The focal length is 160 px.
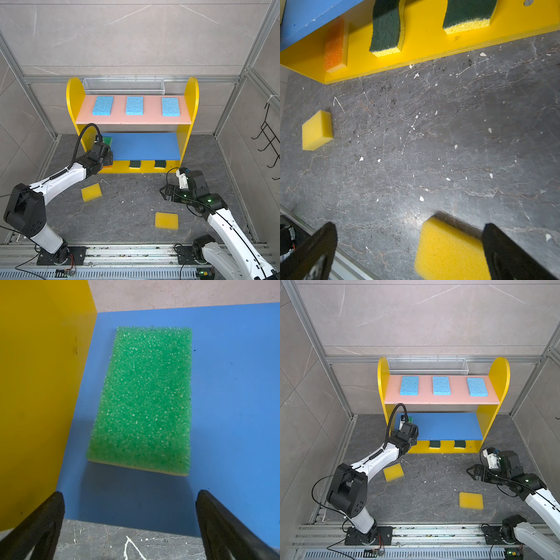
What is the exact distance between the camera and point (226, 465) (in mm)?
115

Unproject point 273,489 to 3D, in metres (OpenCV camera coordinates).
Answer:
(0.086, 0.042, 0.109)

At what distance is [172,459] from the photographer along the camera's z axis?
0.328 feet

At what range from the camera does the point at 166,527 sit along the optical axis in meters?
0.10

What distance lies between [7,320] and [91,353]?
0.307 feet

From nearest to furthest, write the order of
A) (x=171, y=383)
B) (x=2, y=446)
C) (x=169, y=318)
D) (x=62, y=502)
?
(x=2, y=446) → (x=62, y=502) → (x=171, y=383) → (x=169, y=318)

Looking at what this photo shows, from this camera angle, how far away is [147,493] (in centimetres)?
11.2

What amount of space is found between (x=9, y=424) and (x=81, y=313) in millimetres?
119

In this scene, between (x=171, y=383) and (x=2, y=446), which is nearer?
(x=2, y=446)

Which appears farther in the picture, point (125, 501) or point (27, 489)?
point (125, 501)

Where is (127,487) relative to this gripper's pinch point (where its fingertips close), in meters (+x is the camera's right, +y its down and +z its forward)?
(-0.002, -0.002, 0.018)

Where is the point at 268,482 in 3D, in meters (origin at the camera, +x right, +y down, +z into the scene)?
(0.084, 0.038, 0.110)

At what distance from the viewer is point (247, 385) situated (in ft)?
0.45

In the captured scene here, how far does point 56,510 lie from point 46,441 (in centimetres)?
4.1

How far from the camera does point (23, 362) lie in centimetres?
8.1

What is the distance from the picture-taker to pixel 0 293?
0.07m

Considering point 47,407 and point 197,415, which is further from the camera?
point 197,415

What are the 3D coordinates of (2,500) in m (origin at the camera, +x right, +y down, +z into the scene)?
(-0.067, 0.037, 0.074)

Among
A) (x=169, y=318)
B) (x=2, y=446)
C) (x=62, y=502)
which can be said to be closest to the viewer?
(x=2, y=446)

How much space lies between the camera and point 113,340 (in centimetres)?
16.5

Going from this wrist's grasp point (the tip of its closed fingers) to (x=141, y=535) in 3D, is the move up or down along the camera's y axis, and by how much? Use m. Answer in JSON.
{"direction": "down", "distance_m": 0.104}

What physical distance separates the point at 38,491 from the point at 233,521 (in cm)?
10.9

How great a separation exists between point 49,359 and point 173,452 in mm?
100

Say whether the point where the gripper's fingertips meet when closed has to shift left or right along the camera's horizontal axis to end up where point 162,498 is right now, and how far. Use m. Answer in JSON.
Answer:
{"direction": "right", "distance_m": 0.022}

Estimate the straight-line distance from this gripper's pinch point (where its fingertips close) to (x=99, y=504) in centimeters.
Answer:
2.7

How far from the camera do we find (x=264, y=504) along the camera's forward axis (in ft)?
0.35

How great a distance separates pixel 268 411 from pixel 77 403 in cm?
15.8
